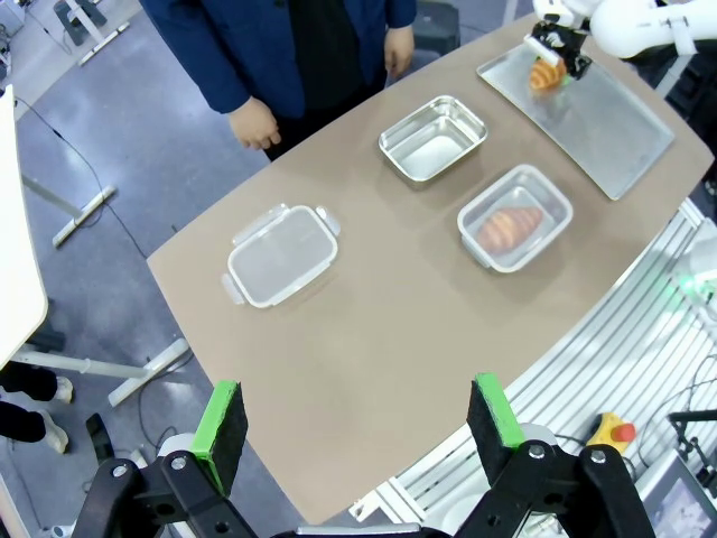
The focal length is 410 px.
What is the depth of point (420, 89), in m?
0.798
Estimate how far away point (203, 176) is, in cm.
185.6
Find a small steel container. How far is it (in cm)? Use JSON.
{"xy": [523, 187], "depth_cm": 69.9}
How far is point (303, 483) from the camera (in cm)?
60.9
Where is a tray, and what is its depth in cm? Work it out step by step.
Pixel: (431, 139)
Endpoints: (413, 113), (453, 163)
Apparent size = sqrt((453 - 413)^2 + (163 - 113)^2) = 64 px
Physical size: about 12.2 cm
Distance from the camera = focal length * physical size / apparent size = 410 * 12.2 / 64 = 78.2 cm
